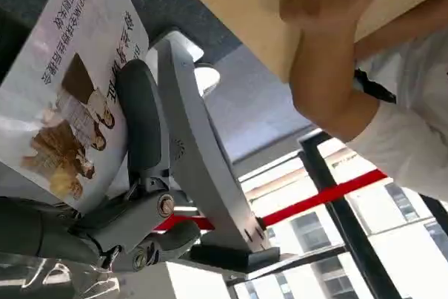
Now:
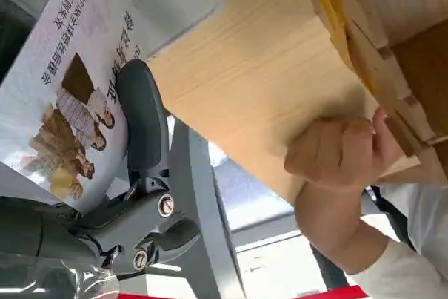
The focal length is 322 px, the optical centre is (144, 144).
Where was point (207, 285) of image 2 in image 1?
[213, 200]
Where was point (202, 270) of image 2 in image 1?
[206, 188]
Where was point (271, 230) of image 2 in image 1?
[266, 158]
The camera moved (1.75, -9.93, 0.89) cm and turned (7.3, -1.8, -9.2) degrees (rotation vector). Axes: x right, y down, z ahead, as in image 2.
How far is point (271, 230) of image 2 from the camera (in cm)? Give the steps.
Match in image 1: (266, 158)
Lens distortion: small
Without the rotation = (266, 158) rotated by (-7.3, 1.8, 9.2) degrees = (273, 221)
Disparity in y = 221 - 230 = -9 px, too small to triangulate
Depth ~ 322.2 cm
